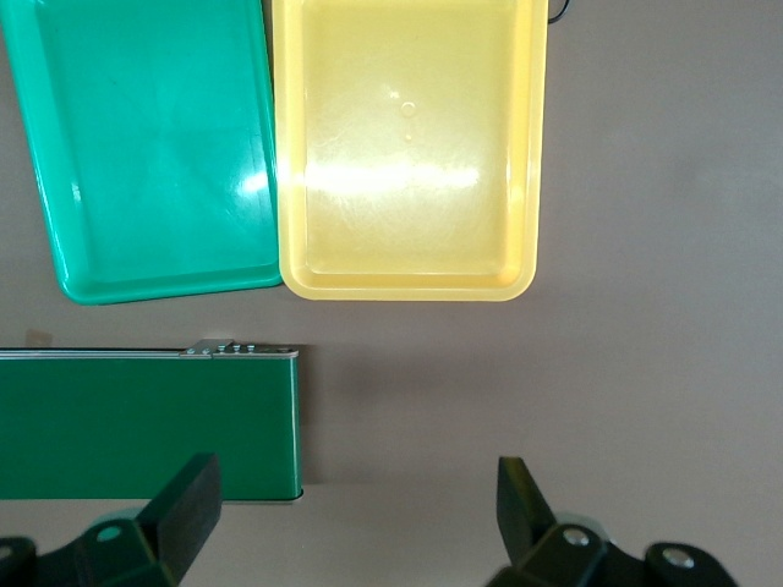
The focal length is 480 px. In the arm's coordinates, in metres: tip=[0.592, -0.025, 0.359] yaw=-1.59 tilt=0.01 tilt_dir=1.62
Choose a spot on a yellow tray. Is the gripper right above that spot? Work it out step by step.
Yellow tray: at (411, 159)
Going straight down, the gripper lands at: (385, 311)
Gap right in the image ≈ 0.031 m
Gap up in the image ≈ 0.163 m
Image right, in the arm's axes = (cos(yaw), sin(yaw)) = (cos(-1.59), sin(-1.59)) = (-0.019, -1.000)
Image up, in the arm's axes = (-sin(yaw), cos(yaw)) = (1.000, -0.019)
Move = gap right × image right + gap up × image up = 0.031 × (-0.019, -1.000) + 0.163 × (1.000, -0.019) = (0.162, -0.034) m
New position = tip + move = (0.592, -0.025) + (0.162, -0.034) = (0.754, -0.059) m
Distance to move = √(0.162² + (-0.034)²) = 0.166 m
Lined up (within 0.02 m)? 0.166 ≥ 0.02, so no
